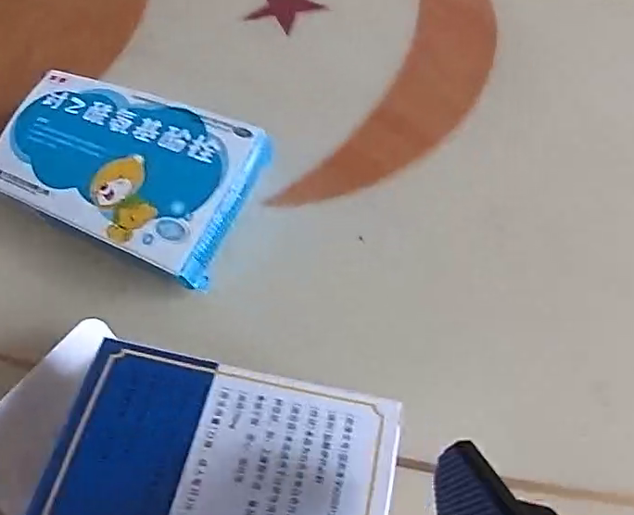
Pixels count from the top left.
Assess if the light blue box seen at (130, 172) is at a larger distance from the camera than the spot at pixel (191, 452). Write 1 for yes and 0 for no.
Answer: 1
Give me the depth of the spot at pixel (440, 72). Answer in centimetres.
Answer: That's 22.9 cm.
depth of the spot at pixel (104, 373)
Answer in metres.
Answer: The depth is 0.142 m.
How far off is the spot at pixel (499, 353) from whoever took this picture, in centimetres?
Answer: 18.1 cm from the camera.
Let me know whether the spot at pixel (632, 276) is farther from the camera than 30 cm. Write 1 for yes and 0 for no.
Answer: 0
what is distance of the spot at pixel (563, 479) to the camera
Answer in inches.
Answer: That's 6.4 in.
